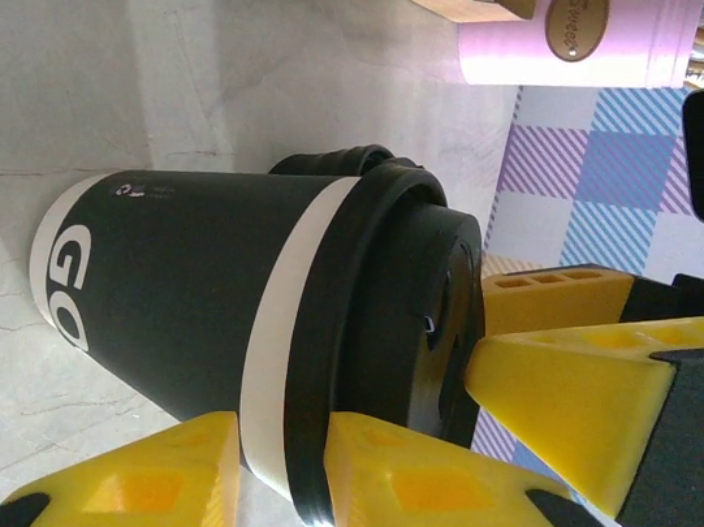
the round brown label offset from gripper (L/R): right: 213mm
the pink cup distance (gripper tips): 399mm
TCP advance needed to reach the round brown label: 330mm
